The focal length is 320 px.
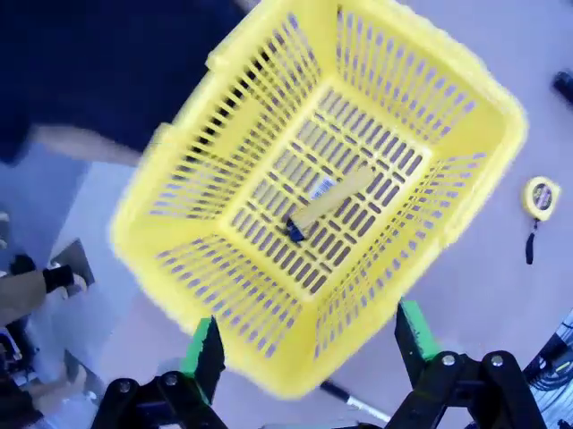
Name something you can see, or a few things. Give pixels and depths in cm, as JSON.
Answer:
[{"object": "knife", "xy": [327, 204], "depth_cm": 42.5}]

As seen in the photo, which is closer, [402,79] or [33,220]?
[402,79]

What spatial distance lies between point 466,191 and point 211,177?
278mm

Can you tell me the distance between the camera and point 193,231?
40.9 cm

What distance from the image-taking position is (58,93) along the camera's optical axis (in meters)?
0.314

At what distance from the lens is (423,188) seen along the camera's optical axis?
36.6cm

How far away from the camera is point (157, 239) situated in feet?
1.128

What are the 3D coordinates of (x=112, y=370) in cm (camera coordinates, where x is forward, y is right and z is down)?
(55.3, -35.9, 31.8)

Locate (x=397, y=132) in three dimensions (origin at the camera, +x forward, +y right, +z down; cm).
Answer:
(41.3, 15.2, -11.5)

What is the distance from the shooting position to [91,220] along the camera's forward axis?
1.616 meters

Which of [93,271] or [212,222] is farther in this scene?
[93,271]

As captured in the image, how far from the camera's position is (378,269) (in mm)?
320

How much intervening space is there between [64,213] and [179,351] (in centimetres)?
168.6

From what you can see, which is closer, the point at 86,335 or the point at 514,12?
the point at 514,12

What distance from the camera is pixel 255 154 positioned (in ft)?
1.404

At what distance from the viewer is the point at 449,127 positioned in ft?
1.035

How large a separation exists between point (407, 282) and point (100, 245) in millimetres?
1763

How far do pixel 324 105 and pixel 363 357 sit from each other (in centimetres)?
37.1
